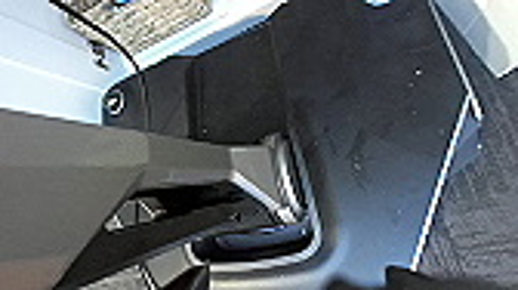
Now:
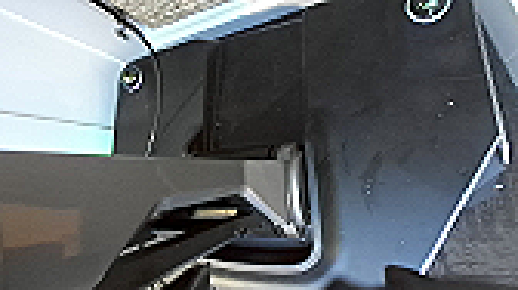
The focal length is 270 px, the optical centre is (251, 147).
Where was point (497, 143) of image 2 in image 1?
[468, 100]
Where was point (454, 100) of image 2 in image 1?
[421, 68]
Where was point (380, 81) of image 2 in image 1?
[350, 64]
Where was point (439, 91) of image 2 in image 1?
[406, 62]
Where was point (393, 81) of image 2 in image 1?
[362, 62]
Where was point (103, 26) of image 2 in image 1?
[83, 59]
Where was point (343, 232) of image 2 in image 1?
[340, 211]
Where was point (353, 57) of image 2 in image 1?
[321, 46]
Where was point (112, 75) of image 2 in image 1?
[94, 102]
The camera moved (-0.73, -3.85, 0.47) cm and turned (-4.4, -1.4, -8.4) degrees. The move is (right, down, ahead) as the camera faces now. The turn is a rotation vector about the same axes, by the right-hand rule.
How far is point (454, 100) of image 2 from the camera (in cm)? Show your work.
In image 1: (421, 68)
Lens distortion: small
Without the rotation = (421, 68) rotated by (4.4, 1.4, 8.4) degrees = (446, 71)
Disparity in y = 71 − 100 = -29 px
Pixels from centre = 71 − 147 = -76 px
Depth = (focal length × move down − pixels from centre × move ahead) ÷ disparity = (270 × (-3.85) − (-76) × 0.47) ÷ (-29) = (-1039.5 − (-35.72)) ÷ (-29) = -1003.78 ÷ (-29) = 34.6 cm
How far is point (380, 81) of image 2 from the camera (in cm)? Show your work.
In image 1: (350, 64)
Lens distortion: small
Without the rotation = (350, 64) rotated by (4.4, 1.4, 8.4) degrees = (373, 56)
Disparity in y = 56 − 81 = -25 px
Pixels from centre = 56 − 147 = -91 px
Depth = (focal length × move down − pixels from centre × move ahead) ÷ disparity = (270 × (-3.85) − (-91) × 0.47) ÷ (-25) = (-1039.5 − (-42.77)) ÷ (-25) = -996.73 ÷ (-25) = 39.9 cm
